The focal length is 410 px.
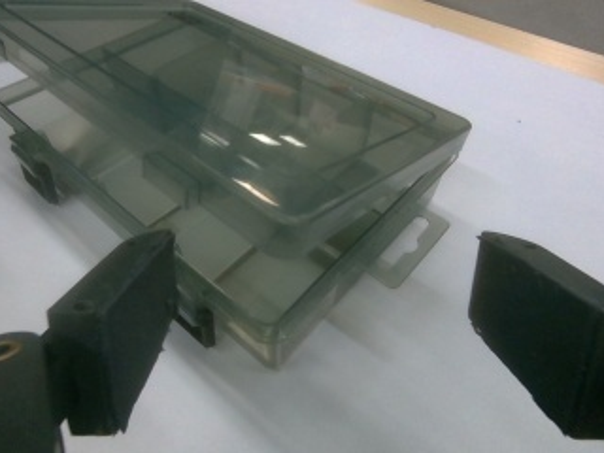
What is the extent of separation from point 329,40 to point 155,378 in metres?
0.285

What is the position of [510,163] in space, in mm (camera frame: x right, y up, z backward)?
(123, 37, -246)

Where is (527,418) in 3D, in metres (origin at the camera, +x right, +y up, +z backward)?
(0.084, -0.072, -0.155)

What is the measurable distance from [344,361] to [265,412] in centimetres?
3.7

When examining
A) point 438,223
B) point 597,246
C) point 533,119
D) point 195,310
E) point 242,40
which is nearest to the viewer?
point 195,310

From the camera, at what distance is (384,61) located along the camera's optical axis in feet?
1.030

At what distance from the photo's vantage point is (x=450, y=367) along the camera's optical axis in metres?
0.166

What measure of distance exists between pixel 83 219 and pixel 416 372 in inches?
6.80

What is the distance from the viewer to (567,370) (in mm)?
72

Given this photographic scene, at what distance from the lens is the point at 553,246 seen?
0.683 ft

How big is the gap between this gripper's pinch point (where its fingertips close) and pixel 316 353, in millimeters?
69

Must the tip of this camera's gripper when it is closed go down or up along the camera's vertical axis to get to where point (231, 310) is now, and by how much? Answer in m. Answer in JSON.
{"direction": "down", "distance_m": 0.019}

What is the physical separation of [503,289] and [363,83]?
150mm

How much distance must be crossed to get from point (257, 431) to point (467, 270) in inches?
4.67

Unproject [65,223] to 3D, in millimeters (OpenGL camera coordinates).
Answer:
(-120, 1, -201)

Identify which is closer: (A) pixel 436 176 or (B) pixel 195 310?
(B) pixel 195 310

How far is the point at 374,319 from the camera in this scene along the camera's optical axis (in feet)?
0.581

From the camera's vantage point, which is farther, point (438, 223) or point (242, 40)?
point (242, 40)

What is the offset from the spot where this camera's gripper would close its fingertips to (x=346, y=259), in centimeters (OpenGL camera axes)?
(1.1, -0.3, -3.2)

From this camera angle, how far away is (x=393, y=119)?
0.205 m

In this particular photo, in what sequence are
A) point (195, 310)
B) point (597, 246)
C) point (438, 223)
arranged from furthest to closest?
point (597, 246), point (438, 223), point (195, 310)

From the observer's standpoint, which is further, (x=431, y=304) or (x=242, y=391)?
(x=431, y=304)

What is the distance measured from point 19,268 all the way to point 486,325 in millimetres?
195

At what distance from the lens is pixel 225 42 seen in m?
0.246

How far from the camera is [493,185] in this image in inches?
9.21

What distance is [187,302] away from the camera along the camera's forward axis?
0.475ft

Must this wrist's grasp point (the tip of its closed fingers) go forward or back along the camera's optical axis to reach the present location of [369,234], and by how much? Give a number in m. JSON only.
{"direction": "forward", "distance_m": 0.039}
